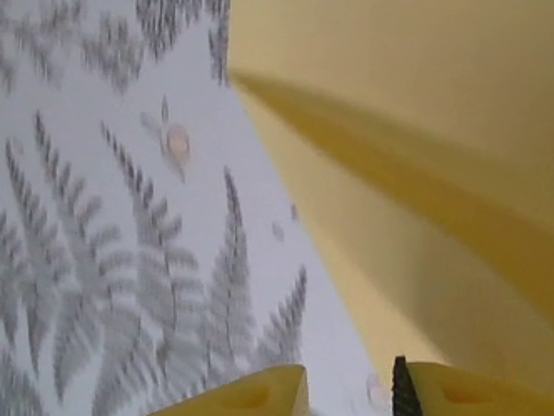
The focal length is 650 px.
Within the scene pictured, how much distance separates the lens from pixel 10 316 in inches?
8.99

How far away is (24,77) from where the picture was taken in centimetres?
19.0

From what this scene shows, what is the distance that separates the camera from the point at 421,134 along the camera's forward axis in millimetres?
100

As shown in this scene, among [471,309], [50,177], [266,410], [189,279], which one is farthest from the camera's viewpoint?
[50,177]

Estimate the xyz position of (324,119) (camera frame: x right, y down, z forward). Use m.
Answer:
(0.009, -0.016, 0.117)

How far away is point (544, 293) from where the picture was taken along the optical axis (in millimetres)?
94

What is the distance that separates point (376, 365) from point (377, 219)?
3.8 centimetres

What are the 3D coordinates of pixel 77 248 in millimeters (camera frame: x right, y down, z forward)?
(-56, 11, 195)

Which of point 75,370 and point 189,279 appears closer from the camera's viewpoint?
point 189,279

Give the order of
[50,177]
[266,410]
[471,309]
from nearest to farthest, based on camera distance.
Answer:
[266,410], [471,309], [50,177]

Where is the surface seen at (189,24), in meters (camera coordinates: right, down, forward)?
(-0.019, -0.041, 0.145)

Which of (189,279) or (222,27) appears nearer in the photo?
(222,27)

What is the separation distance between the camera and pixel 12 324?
0.229m

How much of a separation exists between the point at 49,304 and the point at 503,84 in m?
0.166

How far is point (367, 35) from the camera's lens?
4.10 inches

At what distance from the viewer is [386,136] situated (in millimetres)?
106

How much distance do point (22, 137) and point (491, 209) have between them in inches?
5.86

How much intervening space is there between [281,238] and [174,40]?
0.168 ft

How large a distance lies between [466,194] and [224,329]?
84 millimetres

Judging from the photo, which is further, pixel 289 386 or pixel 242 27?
pixel 242 27

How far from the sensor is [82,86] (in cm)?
17.4

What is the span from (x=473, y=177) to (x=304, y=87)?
3.8cm

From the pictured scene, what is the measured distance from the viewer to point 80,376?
21.0 centimetres
